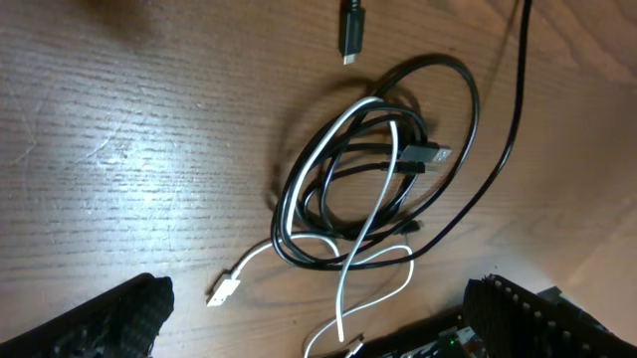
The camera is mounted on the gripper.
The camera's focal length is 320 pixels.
Q: How far does point 48,214 lie from the point of view of this shot?
A: 14.5 cm
Q: Can you measure point 446,295 to point 270,306?
A: 30.3 cm
Q: Camera-to-point 301,168 range?
A: 17.9 cm
Q: Am I right that point 270,306 is closer to the camera than point 53,81, or not?
A: Nope
